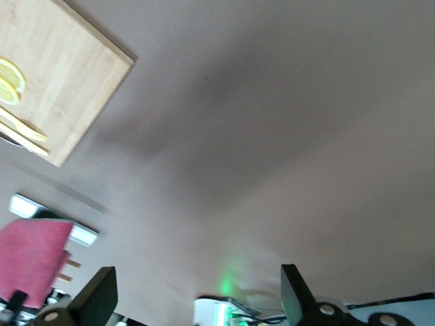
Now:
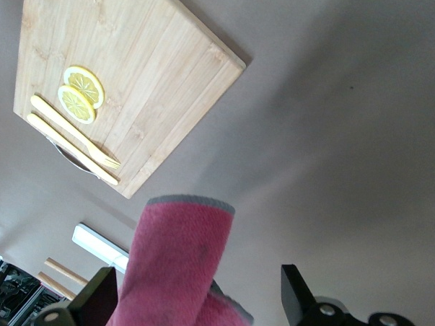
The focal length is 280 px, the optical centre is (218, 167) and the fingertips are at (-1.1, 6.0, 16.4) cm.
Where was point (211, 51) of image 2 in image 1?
[105, 52]
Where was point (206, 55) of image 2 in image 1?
[103, 55]
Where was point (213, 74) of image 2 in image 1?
[110, 68]
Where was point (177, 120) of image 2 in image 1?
[89, 102]
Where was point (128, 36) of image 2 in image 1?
[40, 37]
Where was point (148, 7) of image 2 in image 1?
[53, 17]
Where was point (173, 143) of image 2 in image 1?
[89, 119]
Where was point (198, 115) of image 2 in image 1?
[104, 98]
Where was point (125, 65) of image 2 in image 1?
[40, 58]
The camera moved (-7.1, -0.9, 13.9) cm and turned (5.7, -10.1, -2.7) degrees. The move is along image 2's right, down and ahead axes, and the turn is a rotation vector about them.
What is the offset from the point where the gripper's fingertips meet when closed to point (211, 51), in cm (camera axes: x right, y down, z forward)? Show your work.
In image 1: (105, 52)
Lens distortion: small
With the camera's turn undone = (105, 52) rotated by (-5.7, 10.1, 2.7) degrees = (166, 85)
Parallax in x = 166 − 211 = -45 px
Pixels from centre = 166 − 218 = -52 px
Depth = (focal length × move right − pixels from centre × move ahead) ÷ parallax = (280 × (-7.1) − (-52) × 13.9) ÷ (-45) = (-1988 − (-722.8)) ÷ (-45) = -1265.2 ÷ (-45) = 28.1 cm
Right of the camera ≈ -0.8 cm
Down from the camera ≈ -11.8 cm
Offset = (right, down, depth) − fingertips = (-0.8, -11.8, 28.1) − (-1.1, 6.0, 16.4) = (0.3, -17.8, 11.7) cm
Between the fingers? no
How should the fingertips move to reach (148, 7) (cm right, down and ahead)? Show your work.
In image 1: (53, 17)
Lens distortion: small
With the camera's turn undone = (53, 17) rotated by (-5.7, 10.1, 2.7) degrees = (125, 55)
Parallax in y = 55 − 7 = 48 px
Pixels from centre = 55 − 167 = -112 px
Depth = (focal length × move down − pixels from centre × move ahead) ÷ parallax = (280 × (-0.9) − (-112) × 13.9) ÷ 48 = (-252 − (-1556.8)) ÷ 48 = 1304.8 ÷ 48 = 27.2 cm
Right of the camera ≈ -6.9 cm
Down from the camera ≈ -15.7 cm
Offset = (right, down, depth) − fingertips = (-6.9, -15.7, 27.2) − (-1.1, 6.0, 16.4) = (-5.8, -21.7, 10.8) cm
Between the fingers? no
